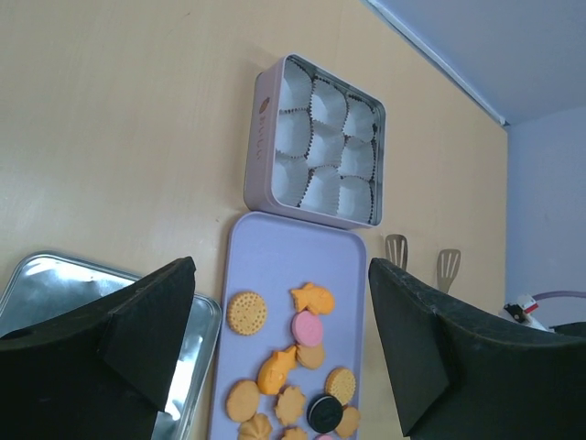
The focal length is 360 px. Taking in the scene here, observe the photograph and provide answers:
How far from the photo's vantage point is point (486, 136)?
847 millimetres

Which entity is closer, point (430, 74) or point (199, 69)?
point (199, 69)

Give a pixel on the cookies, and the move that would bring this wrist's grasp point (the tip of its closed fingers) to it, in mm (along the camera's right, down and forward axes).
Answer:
(279, 369), offset (-12, 151, 264)

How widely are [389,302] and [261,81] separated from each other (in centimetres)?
39.0

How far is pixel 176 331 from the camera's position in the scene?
12.6 centimetres

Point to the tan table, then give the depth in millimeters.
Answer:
(120, 137), 347 millimeters

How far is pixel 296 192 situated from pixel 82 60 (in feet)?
0.83

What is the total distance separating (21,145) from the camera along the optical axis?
0.977ft

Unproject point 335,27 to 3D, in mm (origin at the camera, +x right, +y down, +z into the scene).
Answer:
(63, -310, 557)

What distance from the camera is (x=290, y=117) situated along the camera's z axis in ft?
1.43

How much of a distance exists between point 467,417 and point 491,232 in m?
0.85

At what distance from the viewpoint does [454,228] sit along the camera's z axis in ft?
2.34

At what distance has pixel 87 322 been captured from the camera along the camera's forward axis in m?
0.08

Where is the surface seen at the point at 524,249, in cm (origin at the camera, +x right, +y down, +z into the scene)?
(53.1, 5.8, 82.5)

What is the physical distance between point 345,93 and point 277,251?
0.23 metres

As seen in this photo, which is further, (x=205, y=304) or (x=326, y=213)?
(x=326, y=213)

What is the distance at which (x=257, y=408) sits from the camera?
1.326 ft

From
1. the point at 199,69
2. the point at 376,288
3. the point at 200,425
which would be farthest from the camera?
the point at 199,69

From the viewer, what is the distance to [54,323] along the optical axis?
0.08 m
